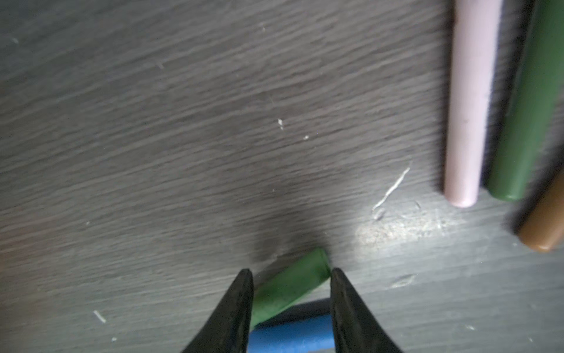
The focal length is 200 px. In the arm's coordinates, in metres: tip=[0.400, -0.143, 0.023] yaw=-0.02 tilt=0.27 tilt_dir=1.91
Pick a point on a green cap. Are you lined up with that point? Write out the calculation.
Green cap: at (290, 287)
Where the gripper would land: (287, 280)
Gap right in the picture ≈ 0.001 m
Gap up in the picture ≈ -0.003 m
Picture right, in the arm's axes = (cos(yaw), sin(yaw)) = (cos(-0.02), sin(-0.02)) = (1.000, -0.020)
Picture up, in the arm's axes = (-sin(yaw), cos(yaw)) = (0.020, 1.000)
Move = gap right · picture right + gap up · picture up = 0.001 · (1.000, -0.020) + (-0.003) · (0.020, 1.000) = (0.001, -0.003) m
New position = tip + move = (0.400, -0.143) + (0.001, -0.003) = (0.401, -0.146) m
Length of the move = √(0.001² + (-0.003)²) = 0.003 m
Lined up (within 0.02 m)? 0.003 < 0.02, so yes
